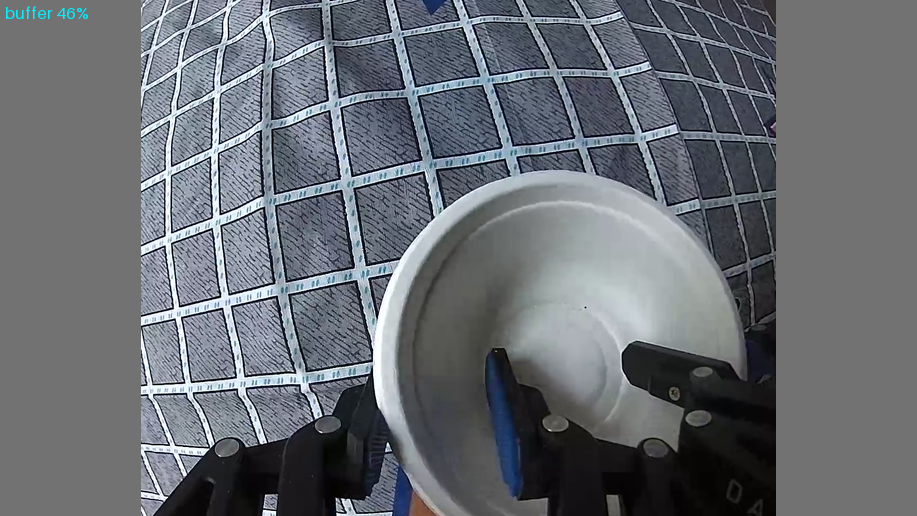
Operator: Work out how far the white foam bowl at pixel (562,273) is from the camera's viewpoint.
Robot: 134 mm
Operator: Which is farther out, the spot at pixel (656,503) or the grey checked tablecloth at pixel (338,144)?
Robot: the grey checked tablecloth at pixel (338,144)
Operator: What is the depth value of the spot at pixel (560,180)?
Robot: 113 mm
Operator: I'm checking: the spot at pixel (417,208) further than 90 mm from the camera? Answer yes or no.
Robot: yes
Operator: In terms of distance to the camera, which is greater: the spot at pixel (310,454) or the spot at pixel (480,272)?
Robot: the spot at pixel (480,272)
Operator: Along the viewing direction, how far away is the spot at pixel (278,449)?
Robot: 69 mm
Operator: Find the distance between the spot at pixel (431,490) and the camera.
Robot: 83 mm
